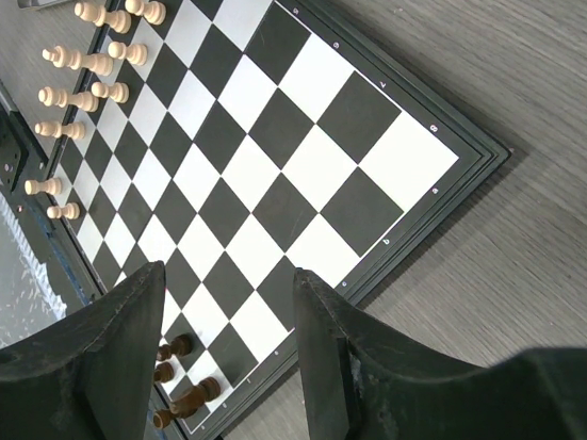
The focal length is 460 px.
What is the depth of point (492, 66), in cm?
21.6
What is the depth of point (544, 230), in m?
0.21
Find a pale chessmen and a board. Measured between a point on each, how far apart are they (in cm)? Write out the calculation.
Pale chessmen: at (151, 10), depth: about 33.0 cm
Board: at (280, 159), depth: about 27.8 cm
Gap across the image: about 14.5 cm
Depth gap = 33.0 - 27.8 = 5.2 cm
Straight-line distance = sqrt(gap across the image^2 + depth gap^2) = sqrt(14.5^2 + 5.2^2) = 15.4 cm
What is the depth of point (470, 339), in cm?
23.4
